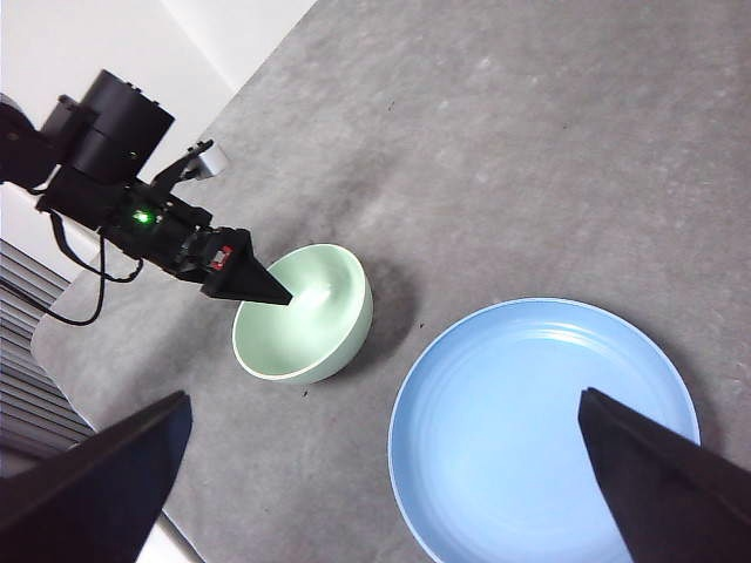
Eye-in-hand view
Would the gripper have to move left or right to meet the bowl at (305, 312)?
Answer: Left
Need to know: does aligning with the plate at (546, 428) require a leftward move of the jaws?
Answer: No
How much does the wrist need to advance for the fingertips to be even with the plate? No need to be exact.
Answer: 201 millimetres
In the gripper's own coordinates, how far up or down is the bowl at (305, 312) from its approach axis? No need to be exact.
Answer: Down 146 millimetres
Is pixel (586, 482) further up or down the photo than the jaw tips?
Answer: Down
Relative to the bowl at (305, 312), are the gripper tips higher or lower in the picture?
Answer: Lower
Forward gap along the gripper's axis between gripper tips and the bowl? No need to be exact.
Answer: 370 millimetres
